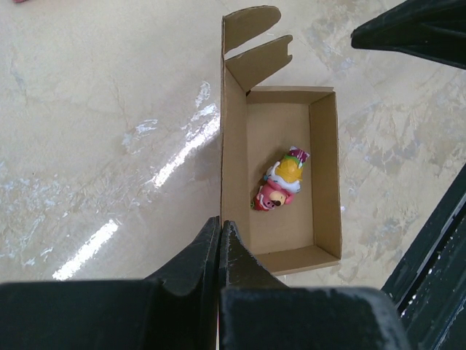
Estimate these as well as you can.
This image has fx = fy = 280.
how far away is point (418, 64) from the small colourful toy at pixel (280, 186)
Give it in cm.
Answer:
roughly 29.8 cm
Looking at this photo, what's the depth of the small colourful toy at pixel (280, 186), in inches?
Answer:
roughly 11.4 in
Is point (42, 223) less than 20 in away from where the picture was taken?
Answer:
yes
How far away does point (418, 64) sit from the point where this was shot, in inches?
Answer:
roughly 15.9 in
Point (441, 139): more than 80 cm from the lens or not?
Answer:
no
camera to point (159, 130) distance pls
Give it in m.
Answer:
roughly 0.314 m
